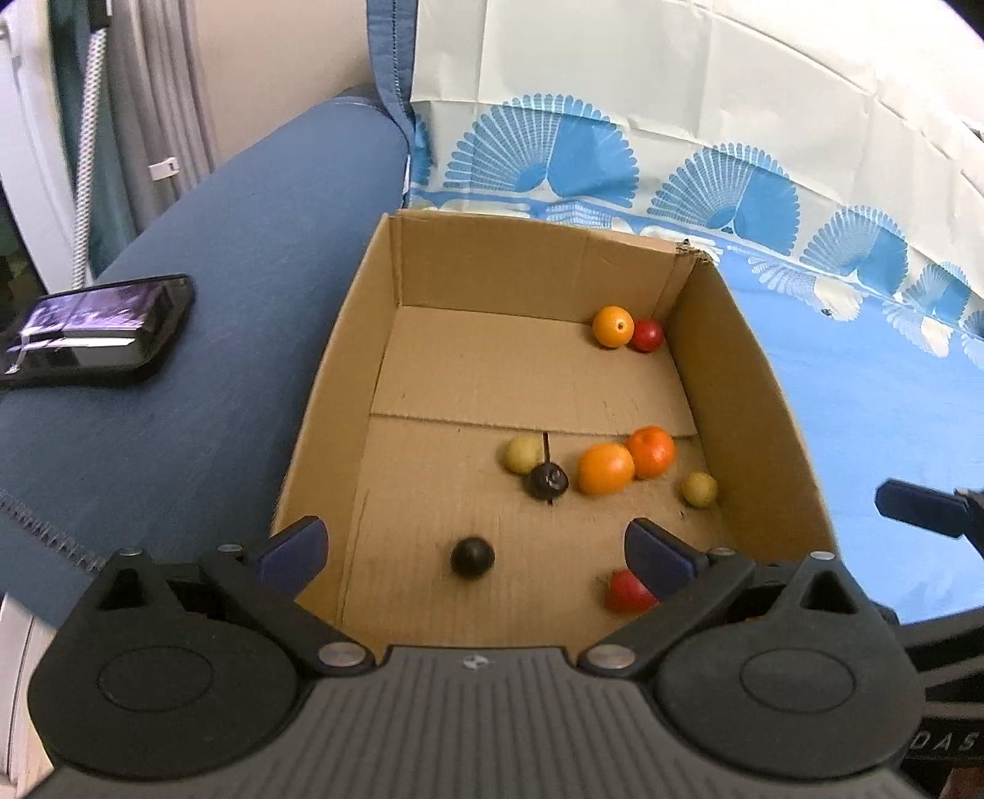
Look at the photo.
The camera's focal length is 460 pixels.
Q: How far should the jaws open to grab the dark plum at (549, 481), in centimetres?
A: about 3 centimetres
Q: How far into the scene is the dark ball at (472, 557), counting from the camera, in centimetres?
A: about 26 centimetres
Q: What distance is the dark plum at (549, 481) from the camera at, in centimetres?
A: about 31 centimetres
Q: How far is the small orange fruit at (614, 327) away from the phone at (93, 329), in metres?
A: about 0.40 metres
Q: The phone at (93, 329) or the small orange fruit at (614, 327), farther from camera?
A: the small orange fruit
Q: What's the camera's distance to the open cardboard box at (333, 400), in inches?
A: about 10 inches
